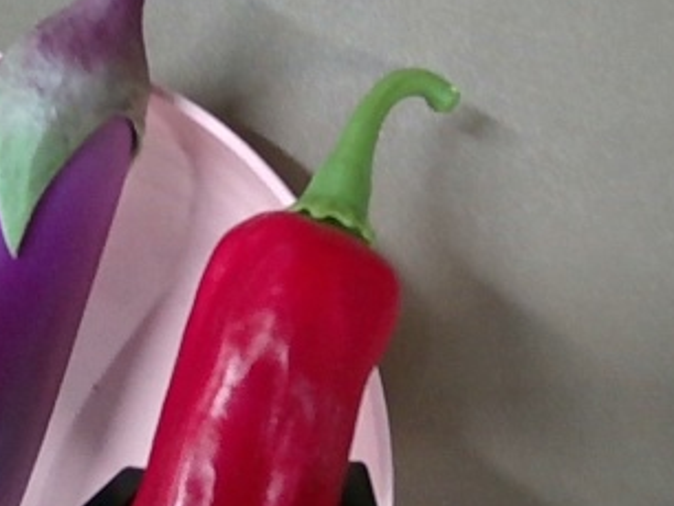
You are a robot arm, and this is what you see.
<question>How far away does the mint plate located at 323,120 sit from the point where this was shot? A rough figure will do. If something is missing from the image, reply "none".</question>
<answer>none</answer>
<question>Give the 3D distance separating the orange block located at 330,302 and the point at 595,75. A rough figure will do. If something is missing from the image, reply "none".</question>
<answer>none</answer>
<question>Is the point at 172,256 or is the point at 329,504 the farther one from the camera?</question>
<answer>The point at 172,256</answer>
